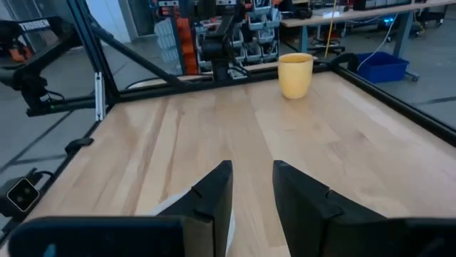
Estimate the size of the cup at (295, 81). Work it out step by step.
True size: about 12.0 cm
Edges: (295, 53), (295, 98)
Size in pixels = 98 - 53 = 45 px
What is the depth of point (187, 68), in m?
2.70
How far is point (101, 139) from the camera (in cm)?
56.2
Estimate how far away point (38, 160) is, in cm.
215.6
